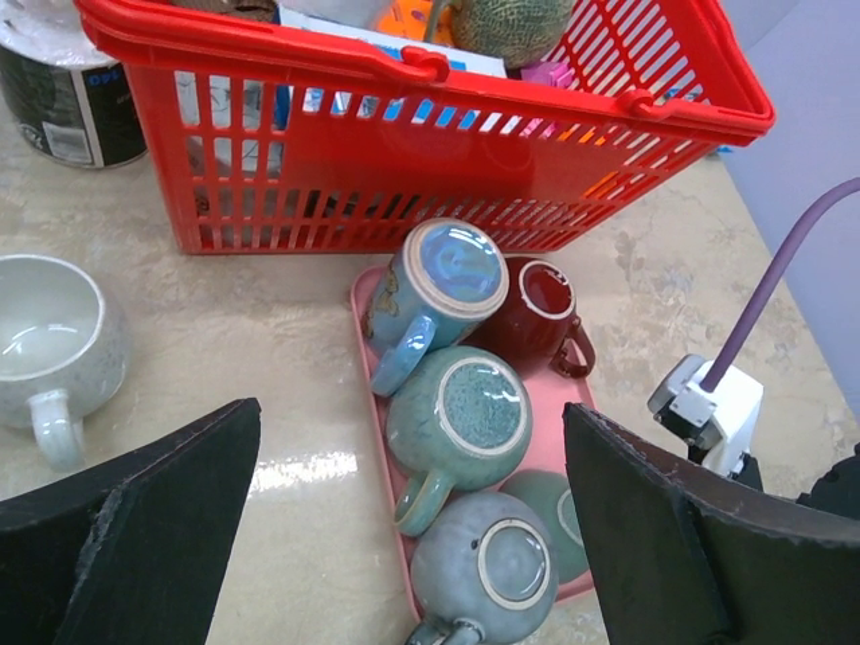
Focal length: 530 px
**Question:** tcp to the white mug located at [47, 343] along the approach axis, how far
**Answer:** ~15.0 centimetres

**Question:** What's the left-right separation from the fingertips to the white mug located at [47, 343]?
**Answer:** left 25.9 centimetres

